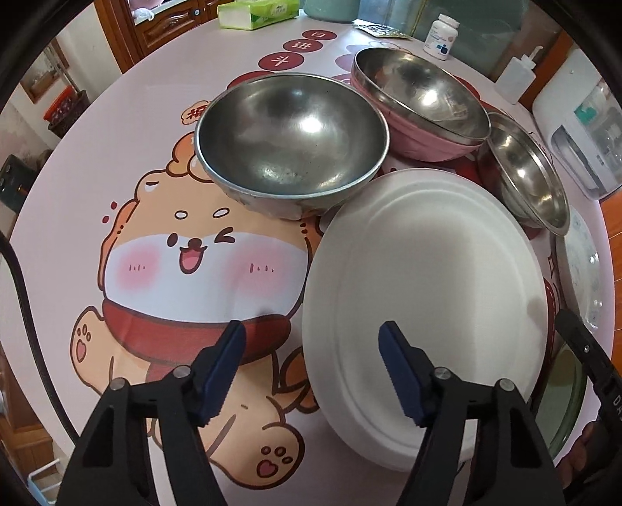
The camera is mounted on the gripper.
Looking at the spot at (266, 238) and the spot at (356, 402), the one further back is the spot at (266, 238).
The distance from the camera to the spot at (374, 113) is 122 mm.
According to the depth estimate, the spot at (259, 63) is 217 mm from the camera.
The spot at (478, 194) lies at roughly 161 mm from the camera.
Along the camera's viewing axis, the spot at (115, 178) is 162 mm out.
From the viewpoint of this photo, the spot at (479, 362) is 142 mm away.
